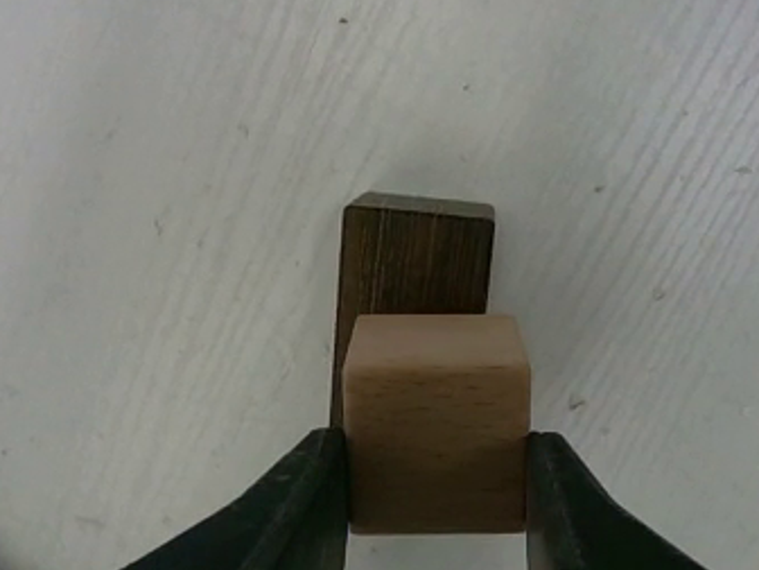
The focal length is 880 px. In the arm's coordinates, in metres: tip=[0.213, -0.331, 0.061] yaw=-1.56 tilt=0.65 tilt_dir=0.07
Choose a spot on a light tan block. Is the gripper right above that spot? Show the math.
Light tan block: at (437, 412)
Where the gripper would land: (429, 496)
Gap right in the picture ≈ 0.001 m
Gap up in the picture ≈ 0.016 m
Picture right, in the arm's axes = (cos(yaw), sin(yaw)) = (cos(-1.56), sin(-1.56)) = (0.011, -1.000)
Picture up, in the arm's axes = (-sin(yaw), cos(yaw)) = (1.000, 0.011)
Move = gap right × picture right + gap up × picture up = 0.001 × (0.011, -1.000) + 0.016 × (1.000, 0.011) = (0.016, -0.001) m
Target = tip + move = (0.213, -0.331) + (0.016, -0.001) = (0.229, -0.332) m
Length of the move = √(0.016² + (-0.001)²) = 0.016 m
Lined up (within 0.02 m)? 0.016 < 0.02, so yes
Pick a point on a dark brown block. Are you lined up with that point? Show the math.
Dark brown block: at (414, 261)
Where the gripper would land: (429, 496)
Gap right in the picture ≈ -0.006 m
Gap up in the picture ≈ 0.036 m
Picture right, in the arm's axes = (cos(yaw), sin(yaw)) = (cos(-1.56), sin(-1.56)) = (0.011, -1.000)
Picture up, in the arm's axes = (-sin(yaw), cos(yaw)) = (1.000, 0.011)
Move = gap right × picture right + gap up × picture up = -0.006 × (0.011, -1.000) + 0.036 × (1.000, 0.011) = (0.036, 0.006) m
Target = tip + move = (0.213, -0.331) + (0.036, 0.006) = (0.249, -0.325) m
Length of the move = √(0.036² + 0.006²) = 0.036 m
Lined up (within 0.02 m)? 0.036 ≥ 0.02, so no
